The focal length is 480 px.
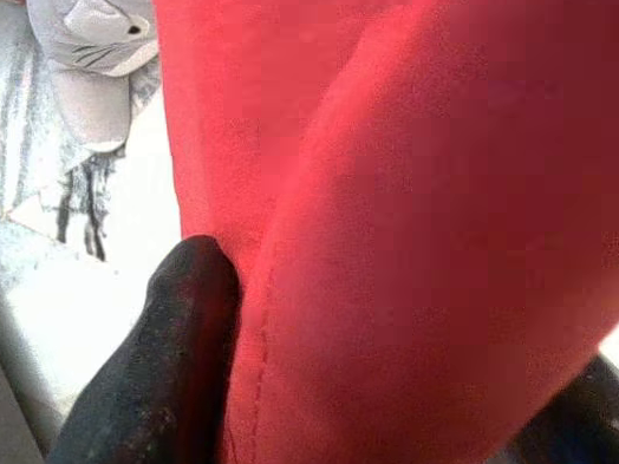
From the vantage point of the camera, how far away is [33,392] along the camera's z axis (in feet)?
2.614

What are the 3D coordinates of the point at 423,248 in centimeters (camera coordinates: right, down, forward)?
(1.5, 0.2, 6.4)

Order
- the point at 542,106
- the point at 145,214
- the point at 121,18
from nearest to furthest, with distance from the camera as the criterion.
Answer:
the point at 542,106 → the point at 121,18 → the point at 145,214

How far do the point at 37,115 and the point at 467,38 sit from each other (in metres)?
0.858

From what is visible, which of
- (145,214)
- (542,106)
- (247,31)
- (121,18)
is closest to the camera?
(542,106)

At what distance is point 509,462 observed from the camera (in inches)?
2.55

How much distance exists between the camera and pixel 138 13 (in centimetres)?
53.8

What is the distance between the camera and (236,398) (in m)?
0.064

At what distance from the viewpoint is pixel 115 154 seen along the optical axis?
733 millimetres

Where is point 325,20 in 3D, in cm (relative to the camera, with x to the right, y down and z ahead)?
(0.2, -2.9, 6.6)

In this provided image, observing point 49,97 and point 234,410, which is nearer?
point 234,410

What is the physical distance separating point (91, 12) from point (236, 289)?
21.92 inches

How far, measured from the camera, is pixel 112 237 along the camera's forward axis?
0.742m

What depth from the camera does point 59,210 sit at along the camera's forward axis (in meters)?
0.762

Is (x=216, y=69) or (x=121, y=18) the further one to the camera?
(x=121, y=18)

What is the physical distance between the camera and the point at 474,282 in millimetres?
64

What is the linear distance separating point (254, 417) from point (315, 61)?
5.0 centimetres

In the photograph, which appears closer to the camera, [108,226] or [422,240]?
[422,240]

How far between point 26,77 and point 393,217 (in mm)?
869

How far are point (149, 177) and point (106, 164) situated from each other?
0.076 metres

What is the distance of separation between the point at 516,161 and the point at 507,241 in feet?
0.035

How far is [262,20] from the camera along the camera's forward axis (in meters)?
0.071

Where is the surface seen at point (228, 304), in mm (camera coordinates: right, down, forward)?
(-12, 11, 71)
